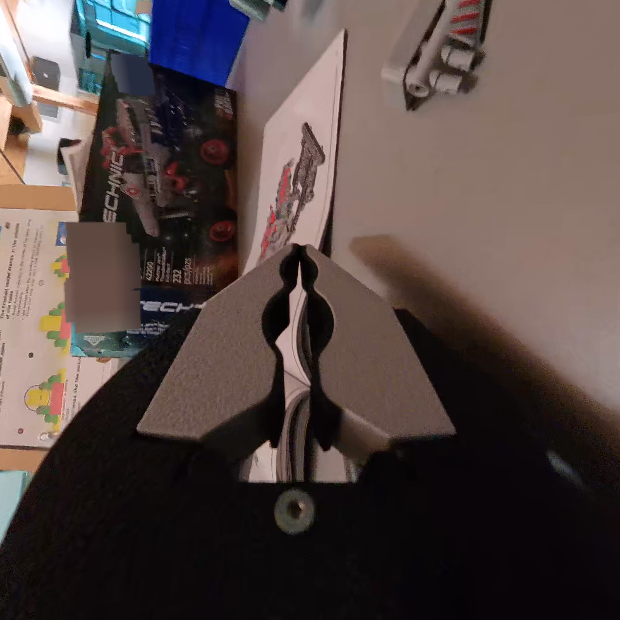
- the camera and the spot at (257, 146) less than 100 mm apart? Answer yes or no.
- No
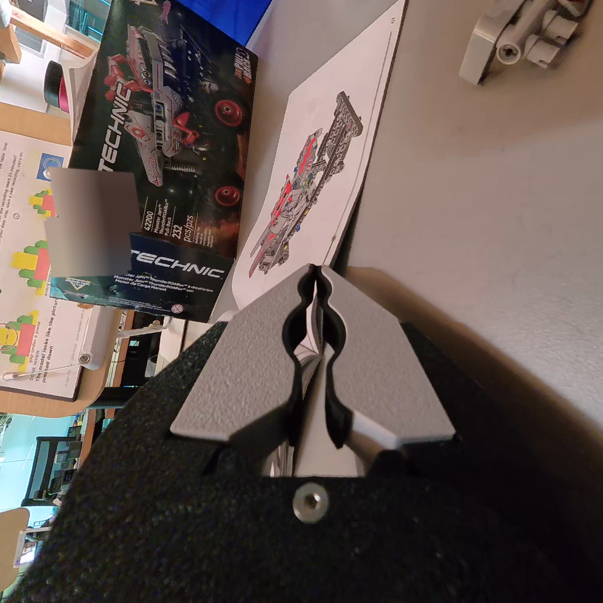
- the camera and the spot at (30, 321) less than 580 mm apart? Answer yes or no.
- Yes
